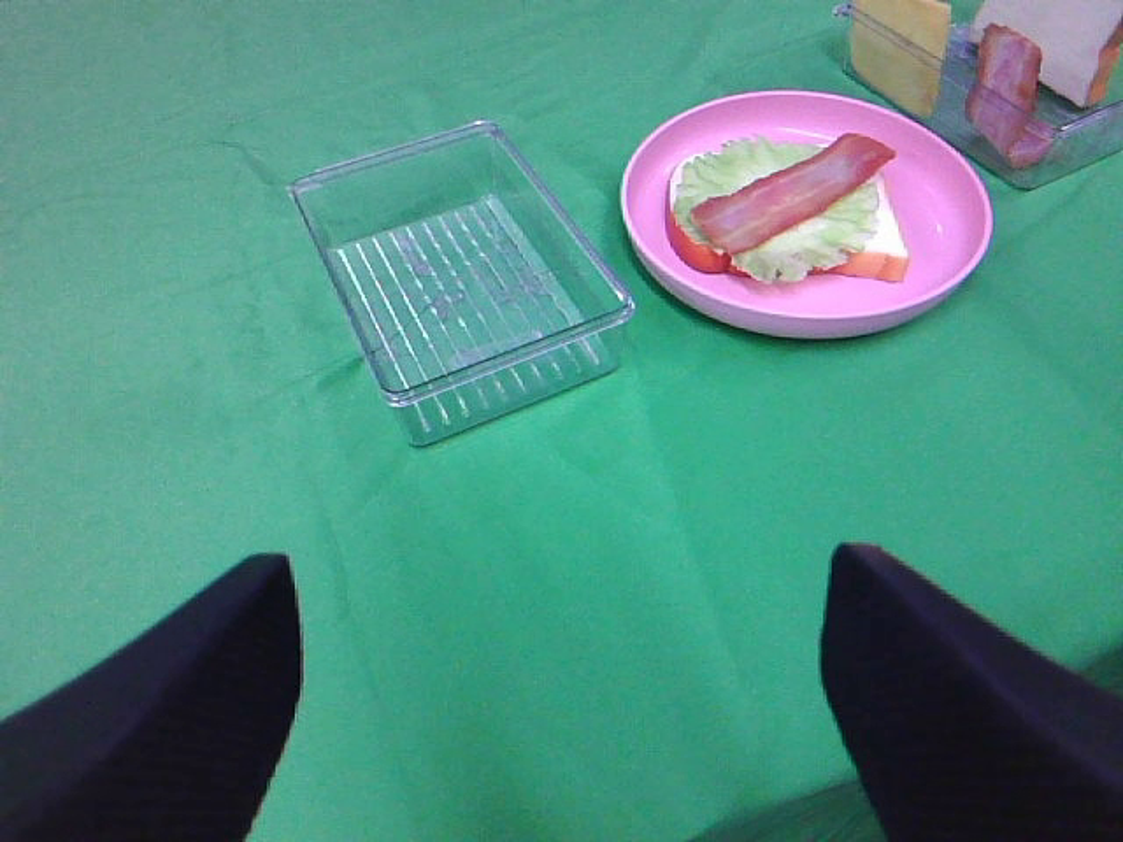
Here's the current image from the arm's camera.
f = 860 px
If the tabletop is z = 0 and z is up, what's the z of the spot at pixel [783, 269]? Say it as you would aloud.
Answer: Two centimetres.
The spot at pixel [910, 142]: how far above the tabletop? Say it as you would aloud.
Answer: Three centimetres.
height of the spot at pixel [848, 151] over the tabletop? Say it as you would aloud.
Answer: Four centimetres.
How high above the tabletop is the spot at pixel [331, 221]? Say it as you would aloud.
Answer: Two centimetres.
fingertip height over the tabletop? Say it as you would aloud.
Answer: Twenty-four centimetres.
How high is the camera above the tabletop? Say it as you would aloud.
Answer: Thirty-six centimetres.
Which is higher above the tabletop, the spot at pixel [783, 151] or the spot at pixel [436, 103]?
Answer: The spot at pixel [783, 151].
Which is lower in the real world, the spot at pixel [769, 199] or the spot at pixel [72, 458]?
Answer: The spot at pixel [72, 458].
